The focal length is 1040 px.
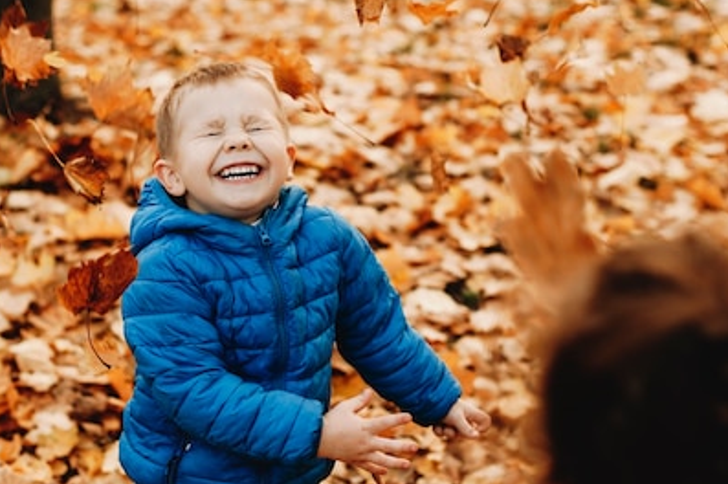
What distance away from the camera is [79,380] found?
286 centimetres

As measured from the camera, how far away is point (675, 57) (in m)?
5.42

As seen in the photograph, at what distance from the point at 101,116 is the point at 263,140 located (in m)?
1.01

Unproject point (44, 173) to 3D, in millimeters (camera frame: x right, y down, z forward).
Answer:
(-1189, -257, 3821)

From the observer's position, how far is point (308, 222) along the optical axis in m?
1.80

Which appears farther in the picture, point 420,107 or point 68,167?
point 420,107

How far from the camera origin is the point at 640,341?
0.94m

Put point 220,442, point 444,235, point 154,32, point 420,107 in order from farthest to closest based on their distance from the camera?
point 154,32, point 420,107, point 444,235, point 220,442

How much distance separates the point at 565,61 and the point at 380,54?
10.4 ft

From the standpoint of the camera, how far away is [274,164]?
1.76 metres

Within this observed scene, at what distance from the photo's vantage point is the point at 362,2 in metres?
2.21

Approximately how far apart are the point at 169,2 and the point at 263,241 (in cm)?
573

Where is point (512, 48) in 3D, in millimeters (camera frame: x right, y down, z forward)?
(375, -490, 2658)

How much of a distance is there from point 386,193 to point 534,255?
2349 mm

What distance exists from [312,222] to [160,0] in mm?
5740

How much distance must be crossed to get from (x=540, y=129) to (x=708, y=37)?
70.5 inches

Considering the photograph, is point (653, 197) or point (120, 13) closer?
point (653, 197)

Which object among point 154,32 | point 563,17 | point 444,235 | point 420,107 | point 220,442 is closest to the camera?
point 220,442

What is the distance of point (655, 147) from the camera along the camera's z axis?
4277 millimetres

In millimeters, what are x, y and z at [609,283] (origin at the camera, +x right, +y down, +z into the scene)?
(231, 39, 991)

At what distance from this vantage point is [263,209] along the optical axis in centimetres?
180

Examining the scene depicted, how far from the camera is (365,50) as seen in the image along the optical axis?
569 centimetres

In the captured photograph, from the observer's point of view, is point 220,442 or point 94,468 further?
point 94,468
